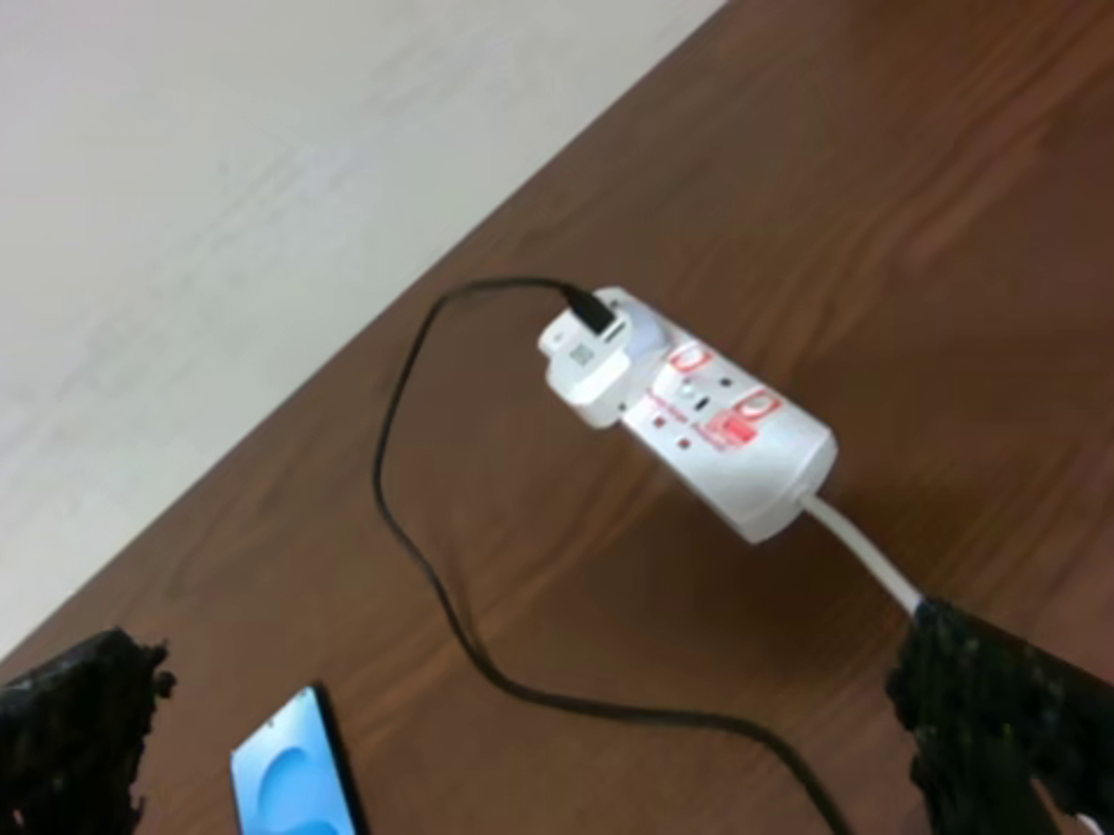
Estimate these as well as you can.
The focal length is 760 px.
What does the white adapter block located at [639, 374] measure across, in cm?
Somewhere near 6.5 cm.

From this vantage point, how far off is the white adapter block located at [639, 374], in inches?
16.3 in, roughly.

